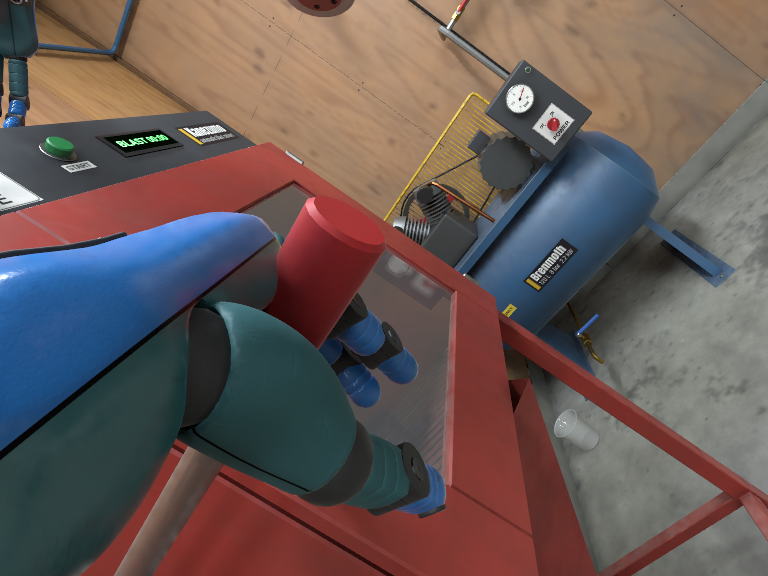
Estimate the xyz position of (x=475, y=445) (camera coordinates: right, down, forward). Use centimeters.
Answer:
(9.0, 15.5, 45.4)

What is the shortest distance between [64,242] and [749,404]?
1.497m

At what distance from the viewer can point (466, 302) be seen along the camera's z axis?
747 mm

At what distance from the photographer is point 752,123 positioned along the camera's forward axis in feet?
6.156

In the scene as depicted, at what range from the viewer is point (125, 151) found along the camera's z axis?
1.756 feet

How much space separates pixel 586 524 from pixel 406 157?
1.612m

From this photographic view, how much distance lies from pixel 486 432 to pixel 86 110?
72.23 inches

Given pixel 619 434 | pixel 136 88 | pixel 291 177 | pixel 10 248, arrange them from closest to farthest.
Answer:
1. pixel 10 248
2. pixel 291 177
3. pixel 619 434
4. pixel 136 88

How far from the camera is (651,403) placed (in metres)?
1.486

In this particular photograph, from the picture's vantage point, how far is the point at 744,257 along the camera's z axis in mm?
1506

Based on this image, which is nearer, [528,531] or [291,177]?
[528,531]

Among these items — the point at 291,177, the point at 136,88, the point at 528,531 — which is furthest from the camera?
the point at 136,88

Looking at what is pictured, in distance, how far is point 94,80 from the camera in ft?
6.151

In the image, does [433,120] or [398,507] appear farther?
[433,120]

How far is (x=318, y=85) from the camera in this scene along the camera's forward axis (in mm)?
2084

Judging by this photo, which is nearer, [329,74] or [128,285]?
[128,285]

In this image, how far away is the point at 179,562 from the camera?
1.107ft

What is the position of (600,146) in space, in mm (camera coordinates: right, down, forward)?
(714, -467, 1518)

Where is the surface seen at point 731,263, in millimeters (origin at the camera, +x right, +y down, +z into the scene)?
(1164, -82, 1541)

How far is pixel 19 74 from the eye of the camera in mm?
521

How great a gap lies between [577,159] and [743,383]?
0.812 m

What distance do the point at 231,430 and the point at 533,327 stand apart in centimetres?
179.3

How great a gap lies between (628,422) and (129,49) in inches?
98.42
